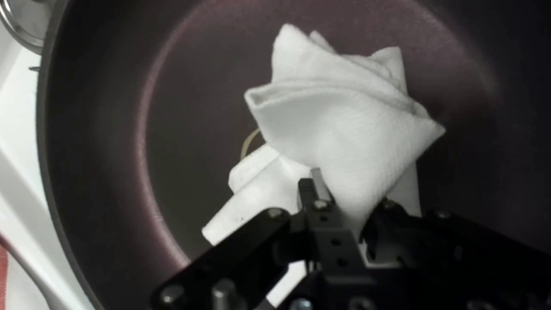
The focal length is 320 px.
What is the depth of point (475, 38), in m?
0.15
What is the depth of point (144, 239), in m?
0.25
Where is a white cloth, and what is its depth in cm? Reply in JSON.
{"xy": [343, 124], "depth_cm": 13.7}
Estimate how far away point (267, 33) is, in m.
0.19
